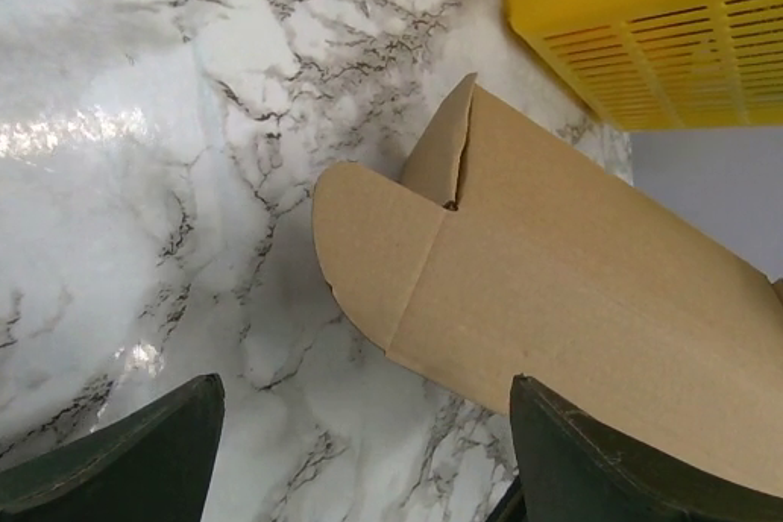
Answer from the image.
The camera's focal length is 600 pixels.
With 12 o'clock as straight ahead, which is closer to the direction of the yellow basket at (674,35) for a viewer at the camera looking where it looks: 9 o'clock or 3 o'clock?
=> 3 o'clock
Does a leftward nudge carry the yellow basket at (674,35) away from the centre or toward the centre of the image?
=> toward the centre
